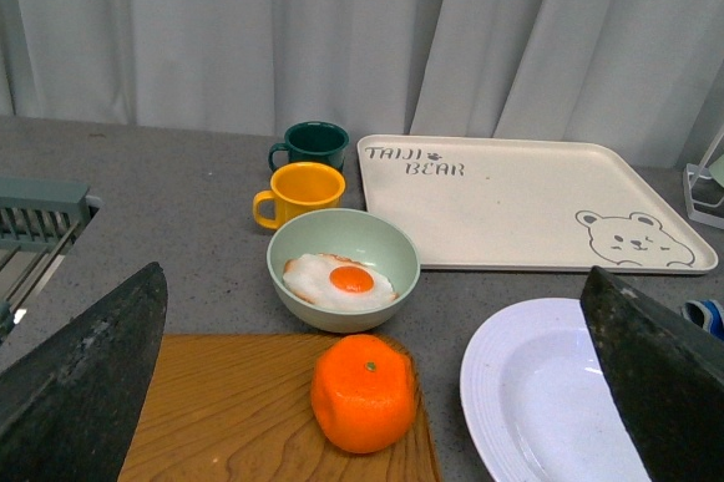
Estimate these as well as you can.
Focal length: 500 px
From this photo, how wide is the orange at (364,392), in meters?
0.070
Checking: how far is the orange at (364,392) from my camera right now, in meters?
0.315
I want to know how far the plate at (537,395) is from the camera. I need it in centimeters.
39.0
